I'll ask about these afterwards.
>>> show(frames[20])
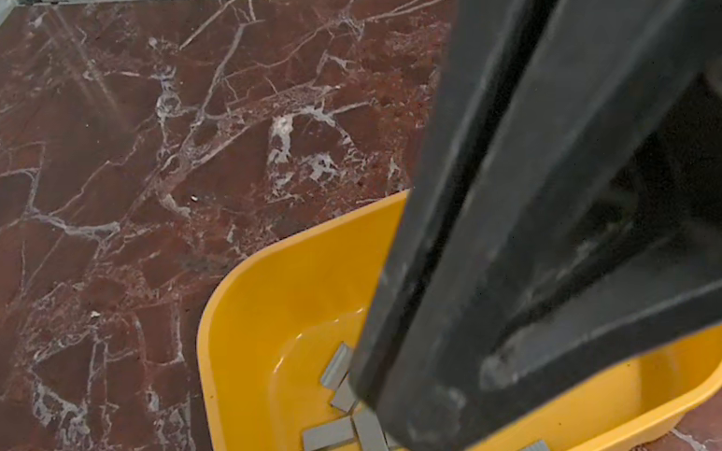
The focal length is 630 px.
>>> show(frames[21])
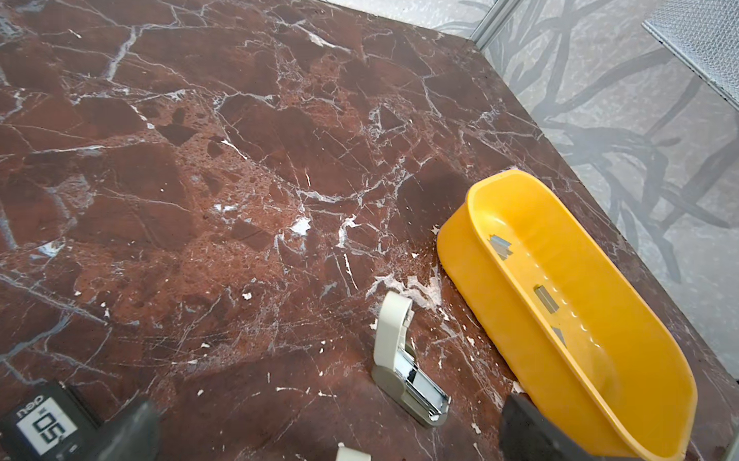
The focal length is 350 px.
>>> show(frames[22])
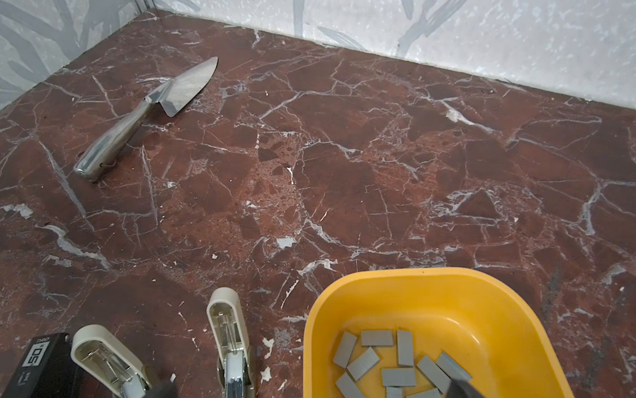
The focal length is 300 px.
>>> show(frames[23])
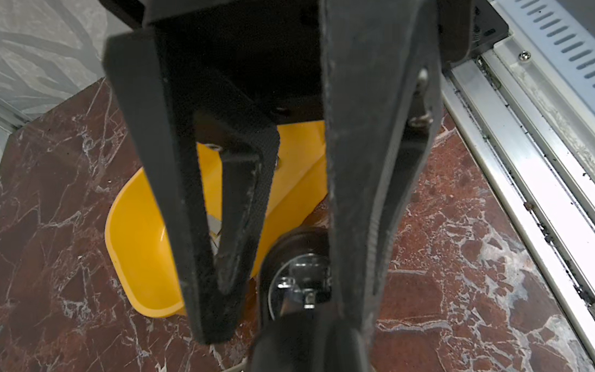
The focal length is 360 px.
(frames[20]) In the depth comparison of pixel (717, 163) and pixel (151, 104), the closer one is pixel (717, 163).
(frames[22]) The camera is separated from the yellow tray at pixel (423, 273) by 22.8 centimetres.
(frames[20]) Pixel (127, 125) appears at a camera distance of 55.1 centimetres.
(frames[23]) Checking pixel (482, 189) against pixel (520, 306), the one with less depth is pixel (520, 306).
